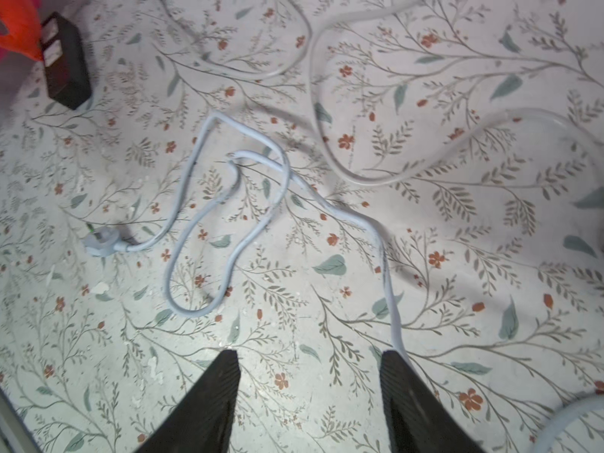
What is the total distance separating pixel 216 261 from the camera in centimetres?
29.6

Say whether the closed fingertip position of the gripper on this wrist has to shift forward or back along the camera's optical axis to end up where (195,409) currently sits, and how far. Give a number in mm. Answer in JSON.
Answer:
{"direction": "back", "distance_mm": 29}

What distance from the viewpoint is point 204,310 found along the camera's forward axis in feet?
0.878

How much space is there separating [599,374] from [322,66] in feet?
1.185

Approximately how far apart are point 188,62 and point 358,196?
12.27 inches

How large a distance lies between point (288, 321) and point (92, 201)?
0.335 meters

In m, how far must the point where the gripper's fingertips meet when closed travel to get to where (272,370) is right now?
0.184

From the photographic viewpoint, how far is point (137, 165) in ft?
1.181

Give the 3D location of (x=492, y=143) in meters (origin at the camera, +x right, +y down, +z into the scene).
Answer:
(0.178, -0.072, 0.230)

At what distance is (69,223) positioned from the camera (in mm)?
379

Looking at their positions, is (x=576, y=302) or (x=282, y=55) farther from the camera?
(x=282, y=55)

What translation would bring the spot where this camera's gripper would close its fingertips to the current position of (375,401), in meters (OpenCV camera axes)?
(0.062, 0.095, 0.128)

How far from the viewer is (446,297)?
0.724 ft

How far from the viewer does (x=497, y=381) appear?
0.658 feet

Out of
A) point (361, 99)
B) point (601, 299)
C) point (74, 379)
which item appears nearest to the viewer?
point (601, 299)

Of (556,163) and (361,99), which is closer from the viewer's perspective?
(556,163)

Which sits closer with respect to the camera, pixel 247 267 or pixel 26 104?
pixel 247 267

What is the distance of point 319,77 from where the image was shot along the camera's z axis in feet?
0.974

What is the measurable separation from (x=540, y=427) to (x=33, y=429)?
1.788ft

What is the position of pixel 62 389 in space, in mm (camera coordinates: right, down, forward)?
(-299, 190, 329)

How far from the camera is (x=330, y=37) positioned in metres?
0.302

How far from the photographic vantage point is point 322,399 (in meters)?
0.238

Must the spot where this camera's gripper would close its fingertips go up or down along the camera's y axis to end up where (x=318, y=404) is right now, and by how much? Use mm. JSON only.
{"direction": "down", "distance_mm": 105}

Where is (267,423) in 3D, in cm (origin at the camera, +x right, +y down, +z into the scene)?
(-3.3, 17.8, 24.9)

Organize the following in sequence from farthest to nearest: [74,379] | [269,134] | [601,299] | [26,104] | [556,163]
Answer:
[26,104] → [74,379] → [269,134] → [556,163] → [601,299]

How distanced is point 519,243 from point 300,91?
0.265 metres

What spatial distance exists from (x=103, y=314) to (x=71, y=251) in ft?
0.356
